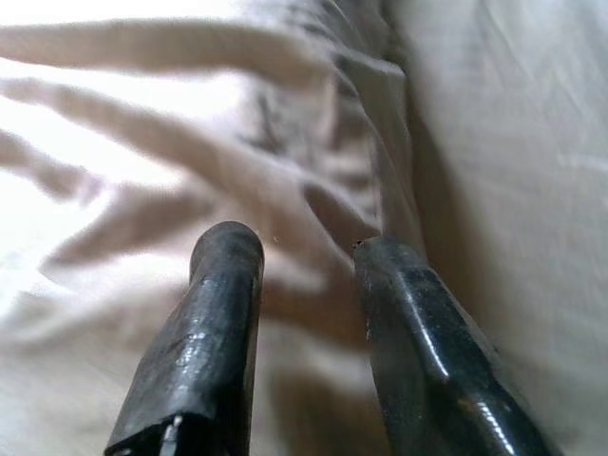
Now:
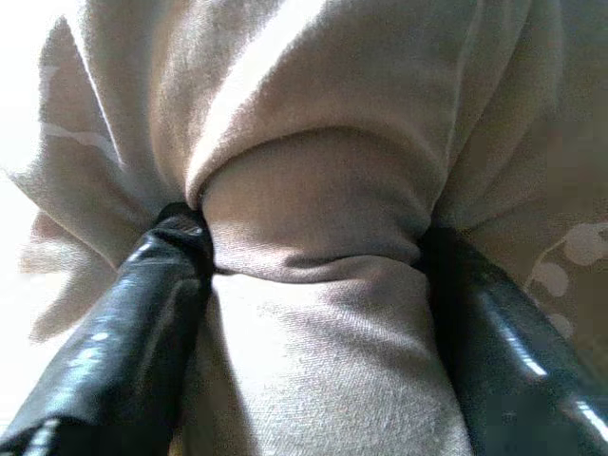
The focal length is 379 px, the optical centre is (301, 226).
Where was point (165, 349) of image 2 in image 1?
on the gripper
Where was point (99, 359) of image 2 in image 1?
moved
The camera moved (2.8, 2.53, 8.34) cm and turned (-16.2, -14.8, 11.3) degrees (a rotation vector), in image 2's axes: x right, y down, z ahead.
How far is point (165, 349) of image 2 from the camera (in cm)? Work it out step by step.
In image 1: it moves with the camera, so can't triangulate
Estimated depth ≈ 6.3 cm
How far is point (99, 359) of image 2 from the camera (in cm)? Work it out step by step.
In image 1: it moved, so can't triangulate
Estimated depth ≈ 5.4 cm
